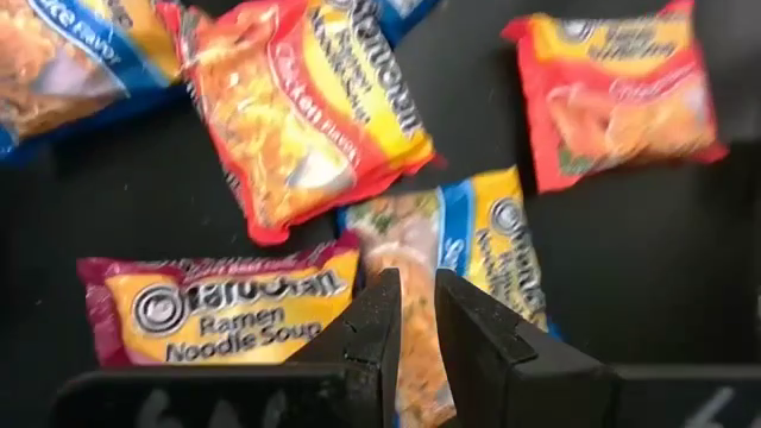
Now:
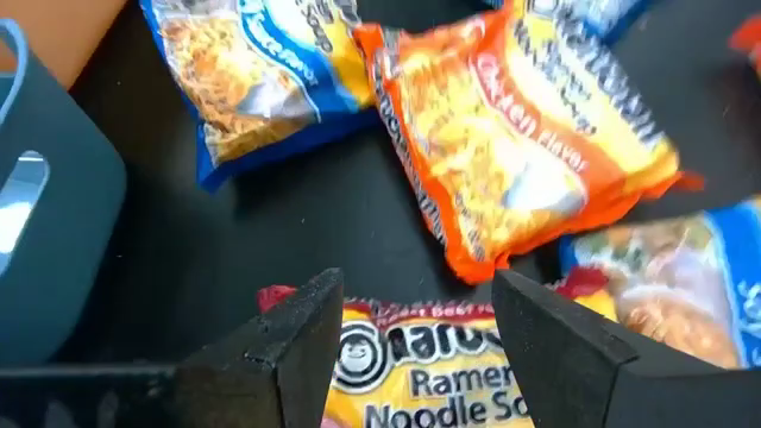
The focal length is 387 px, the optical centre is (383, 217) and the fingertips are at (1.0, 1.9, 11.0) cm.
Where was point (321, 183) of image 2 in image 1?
[142, 151]
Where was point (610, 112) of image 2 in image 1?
[384, 104]
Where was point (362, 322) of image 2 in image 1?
[164, 284]
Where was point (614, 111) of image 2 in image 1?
[387, 103]
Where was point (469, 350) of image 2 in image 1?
[247, 299]
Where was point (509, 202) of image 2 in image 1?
[290, 183]
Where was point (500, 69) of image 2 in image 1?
[295, 59]
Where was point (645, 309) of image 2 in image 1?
[382, 262]
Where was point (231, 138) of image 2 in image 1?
[29, 117]
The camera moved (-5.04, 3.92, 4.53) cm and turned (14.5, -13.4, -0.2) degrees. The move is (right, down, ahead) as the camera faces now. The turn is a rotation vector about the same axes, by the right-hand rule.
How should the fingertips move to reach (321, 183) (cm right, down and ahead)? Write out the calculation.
Match in image 1: (142, 151)
Lens distortion: small
With the camera's turn undone = (142, 151) rotated by (-14.5, 13.4, 0.2) degrees = (255, 251)
Shift in y = 251 - 183 = 68 px
Pixels from centre = 251 - 217 = 34 px
Depth = (focal length * move down - pixels from centre * move ahead) / shift = (387 * 3.92 - 34 * 4.53) / 68 = (1517.04 - 154.02) / 68 = 1363.02 / 68 = 20.0 cm
Right of the camera = (x - centre x) * depth / focal length = (321 - 383) * 20.0 / 387 = -3.2 cm
Down from the camera = (y - centre y) * depth / focal length = (183 - 217) * 20.0 / 387 = -1.8 cm
From the fingertips = (right, down, depth) - fingertips = (-3.2, -1.8, 20.0) - (1.0, 1.9, 11.0) = (-4.2, -3.7, 9.0) cm
If I closed now, would that point be between the fingertips? no
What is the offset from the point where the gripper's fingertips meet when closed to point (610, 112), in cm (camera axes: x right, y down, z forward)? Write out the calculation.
Match in image 1: (384, 104)
Lens distortion: small
With the camera's turn undone = (384, 104) rotated by (-14.5, 13.4, 0.2) degrees = (475, 204)
Shift in x = 475 - 610 = -135 px
Pixels from centre = 475 - 383 = 92 px
Depth = (focal length * move right - pixels from centre * move ahead) / shift = (387 * (-5.04) - 92 * 4.53) / (-135) = (-1950.48 - 416.76) / (-135) = -2367.24 / (-135) = 17.5 cm
Right of the camera = (x - centre x) * depth / focal length = (610 - 383) * 17.5 / 387 = 10.3 cm
Down from the camera = (y - centre y) * depth / focal length = (112 - 217) * 17.5 / 387 = -4.7 cm
From the fingertips = (right, down, depth) - fingertips = (10.3, -4.7, 17.5) - (1.0, 1.9, 11.0) = (9.3, -6.6, 6.5) cm
If I closed now, would that point be between the fingertips? no
